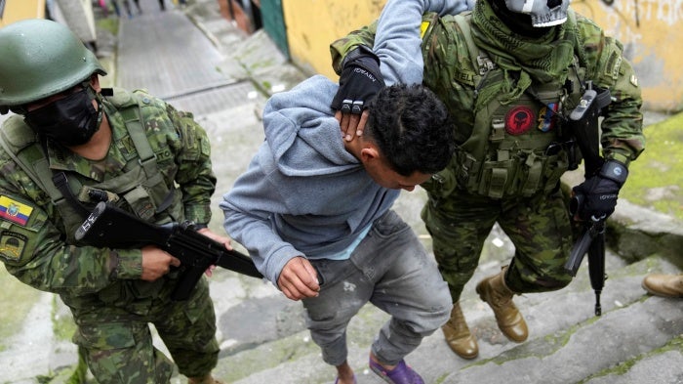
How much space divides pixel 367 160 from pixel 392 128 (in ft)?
0.44

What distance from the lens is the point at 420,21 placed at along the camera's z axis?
2.00m

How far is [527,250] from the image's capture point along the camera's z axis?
236 cm

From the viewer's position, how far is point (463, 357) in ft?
8.86

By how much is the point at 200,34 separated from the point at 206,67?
2980 mm

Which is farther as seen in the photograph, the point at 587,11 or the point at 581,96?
the point at 587,11

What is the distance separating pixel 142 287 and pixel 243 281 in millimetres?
1984

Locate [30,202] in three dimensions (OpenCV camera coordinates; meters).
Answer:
(-1.06, 0.04, 1.86)

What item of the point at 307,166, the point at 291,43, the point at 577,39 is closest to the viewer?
the point at 307,166

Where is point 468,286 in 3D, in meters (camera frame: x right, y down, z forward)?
(0.86, 0.64, 3.70)

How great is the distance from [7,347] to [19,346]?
6 cm

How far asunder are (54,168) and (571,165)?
1.93 metres

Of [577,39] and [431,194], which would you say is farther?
[431,194]

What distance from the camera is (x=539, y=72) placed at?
6.34ft

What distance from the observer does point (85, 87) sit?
74.2 inches

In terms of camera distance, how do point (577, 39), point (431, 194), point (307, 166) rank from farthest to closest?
point (431, 194) > point (577, 39) > point (307, 166)

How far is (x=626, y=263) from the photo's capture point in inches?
130

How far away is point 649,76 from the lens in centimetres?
423

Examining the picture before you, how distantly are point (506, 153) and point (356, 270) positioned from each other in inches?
28.5

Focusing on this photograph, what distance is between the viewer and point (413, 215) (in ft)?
14.9

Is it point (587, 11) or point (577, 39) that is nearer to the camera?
point (577, 39)

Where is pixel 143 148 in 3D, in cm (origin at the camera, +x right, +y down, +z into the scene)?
(-73, -16, 202)

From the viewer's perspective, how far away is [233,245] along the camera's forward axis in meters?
4.45
